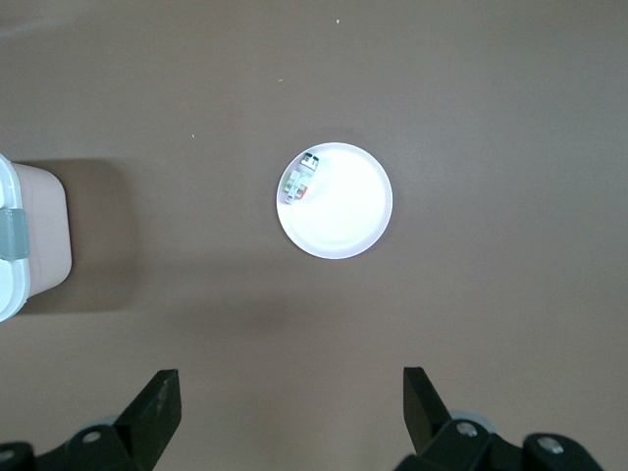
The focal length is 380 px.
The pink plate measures 0.184 m across.
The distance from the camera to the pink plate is 0.620 m.
